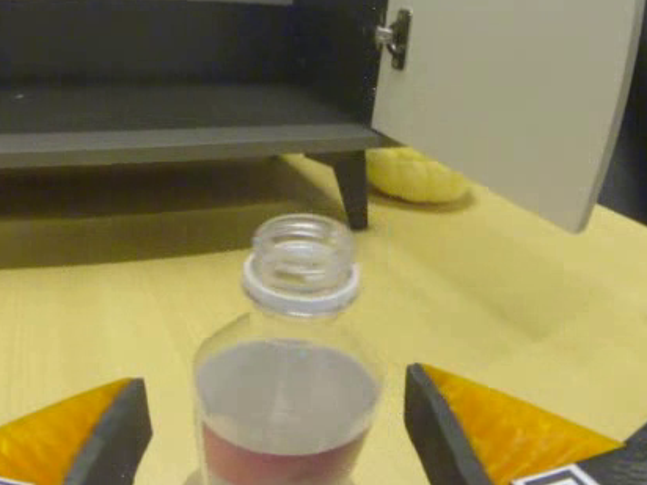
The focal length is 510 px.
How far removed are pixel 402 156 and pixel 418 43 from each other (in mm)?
177

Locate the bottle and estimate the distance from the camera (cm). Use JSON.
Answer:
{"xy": [285, 415], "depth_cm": 13.0}

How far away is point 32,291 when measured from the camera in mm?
353

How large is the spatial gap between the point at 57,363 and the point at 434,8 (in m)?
0.424

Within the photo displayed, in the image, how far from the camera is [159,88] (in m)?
0.534

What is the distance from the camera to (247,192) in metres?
0.572

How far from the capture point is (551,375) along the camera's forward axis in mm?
361

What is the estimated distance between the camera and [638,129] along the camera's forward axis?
3.032 ft

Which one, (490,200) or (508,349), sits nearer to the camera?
(508,349)

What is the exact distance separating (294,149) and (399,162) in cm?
17.5

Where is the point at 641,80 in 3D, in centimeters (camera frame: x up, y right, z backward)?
(34.0, 70.2, -87.7)

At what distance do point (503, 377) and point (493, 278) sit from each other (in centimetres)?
15.1

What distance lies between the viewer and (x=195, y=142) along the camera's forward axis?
385 millimetres

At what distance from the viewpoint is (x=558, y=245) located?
1.855 ft

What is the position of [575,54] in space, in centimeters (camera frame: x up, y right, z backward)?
(12.4, 16.5, -27.0)

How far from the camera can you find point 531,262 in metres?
0.522

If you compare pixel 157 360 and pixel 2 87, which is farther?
pixel 2 87
